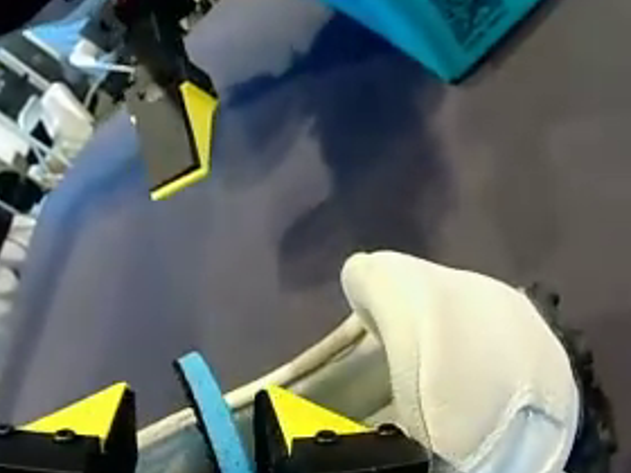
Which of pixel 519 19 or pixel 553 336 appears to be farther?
pixel 519 19

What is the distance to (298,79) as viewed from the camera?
411 mm

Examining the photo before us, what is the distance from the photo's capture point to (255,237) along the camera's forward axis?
335mm

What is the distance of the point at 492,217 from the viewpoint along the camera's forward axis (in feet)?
0.72

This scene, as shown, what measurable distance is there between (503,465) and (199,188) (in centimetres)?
38.6

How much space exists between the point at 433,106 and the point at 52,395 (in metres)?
0.43

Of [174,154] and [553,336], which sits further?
[174,154]

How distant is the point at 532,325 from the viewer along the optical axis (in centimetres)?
10.0

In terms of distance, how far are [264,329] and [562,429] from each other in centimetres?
20.5

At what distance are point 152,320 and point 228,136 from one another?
0.19m

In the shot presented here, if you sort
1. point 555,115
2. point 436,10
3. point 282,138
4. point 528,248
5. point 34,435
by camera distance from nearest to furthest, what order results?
point 34,435 < point 528,248 < point 555,115 < point 436,10 < point 282,138

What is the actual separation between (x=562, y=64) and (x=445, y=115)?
0.08 meters

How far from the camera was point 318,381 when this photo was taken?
139 mm

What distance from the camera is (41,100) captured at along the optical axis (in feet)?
10.96

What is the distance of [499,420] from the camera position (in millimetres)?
84

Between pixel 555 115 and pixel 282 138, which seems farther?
pixel 282 138

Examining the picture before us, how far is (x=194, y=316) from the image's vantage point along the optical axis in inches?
13.06

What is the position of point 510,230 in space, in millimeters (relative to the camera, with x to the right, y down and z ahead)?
(92, -2, 210)

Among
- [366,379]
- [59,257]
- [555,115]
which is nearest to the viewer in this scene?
[366,379]

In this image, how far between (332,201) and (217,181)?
0.15m

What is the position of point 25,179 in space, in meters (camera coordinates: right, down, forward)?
(-2.231, -0.444, 3.180)

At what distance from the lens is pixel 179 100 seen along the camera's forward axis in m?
0.15

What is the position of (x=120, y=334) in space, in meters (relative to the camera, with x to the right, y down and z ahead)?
(-0.168, 0.089, 0.387)
